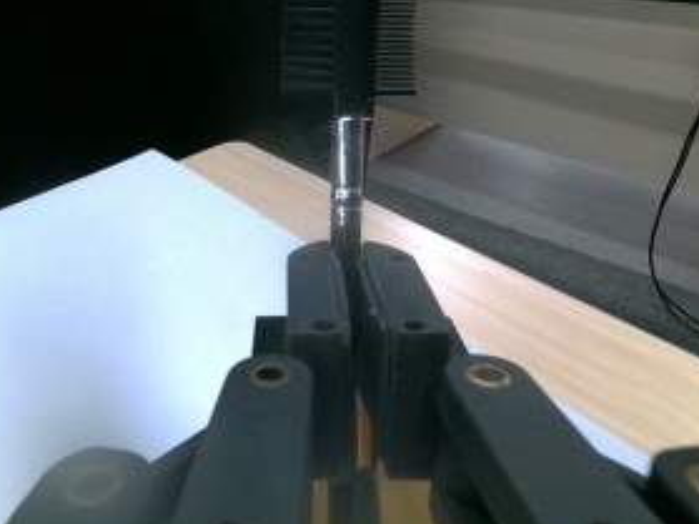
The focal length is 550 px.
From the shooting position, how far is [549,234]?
1519 mm

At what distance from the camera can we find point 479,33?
1.359 meters

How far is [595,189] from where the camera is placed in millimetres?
1681

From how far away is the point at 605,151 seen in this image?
129.5 cm

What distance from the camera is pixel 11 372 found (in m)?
0.307

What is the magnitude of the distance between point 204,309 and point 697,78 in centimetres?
114.4

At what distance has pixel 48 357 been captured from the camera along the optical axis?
0.316 m

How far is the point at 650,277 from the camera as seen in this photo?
4.490ft

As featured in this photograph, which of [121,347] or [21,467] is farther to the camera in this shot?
[121,347]

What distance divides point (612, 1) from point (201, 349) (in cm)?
117.8

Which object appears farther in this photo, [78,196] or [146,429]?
[78,196]

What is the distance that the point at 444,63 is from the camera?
146.7 cm

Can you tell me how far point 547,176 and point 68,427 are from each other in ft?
5.594

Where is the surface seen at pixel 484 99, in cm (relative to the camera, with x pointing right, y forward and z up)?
(34.5, 143.8, 42.2)

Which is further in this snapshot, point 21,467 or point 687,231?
point 687,231

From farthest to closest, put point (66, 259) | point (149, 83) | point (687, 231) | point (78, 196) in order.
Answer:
point (687, 231) → point (149, 83) → point (78, 196) → point (66, 259)

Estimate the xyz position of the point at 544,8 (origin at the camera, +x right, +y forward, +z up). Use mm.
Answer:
(427, 1231, 559)

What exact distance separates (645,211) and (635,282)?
12.80 inches

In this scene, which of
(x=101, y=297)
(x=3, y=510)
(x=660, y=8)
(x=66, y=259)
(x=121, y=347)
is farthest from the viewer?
(x=660, y=8)

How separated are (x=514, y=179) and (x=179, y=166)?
56.46 inches

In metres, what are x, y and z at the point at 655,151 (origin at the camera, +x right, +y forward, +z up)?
(0.649, 1.222, 0.237)

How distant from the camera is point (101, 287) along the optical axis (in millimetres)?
369

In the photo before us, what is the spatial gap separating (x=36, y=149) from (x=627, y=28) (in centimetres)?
113.0
